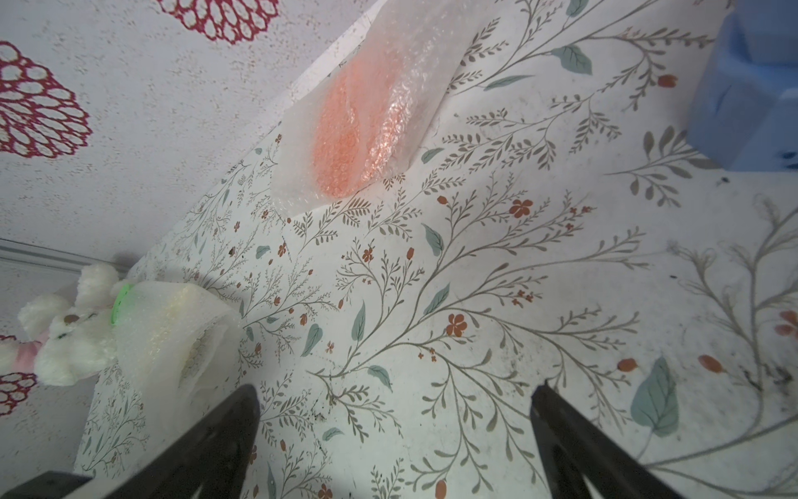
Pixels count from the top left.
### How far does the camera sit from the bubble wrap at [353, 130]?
Somewhere near 278 millimeters.

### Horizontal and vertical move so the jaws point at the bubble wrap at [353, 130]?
Translate 44 millimeters to the left and 59 millimeters up.

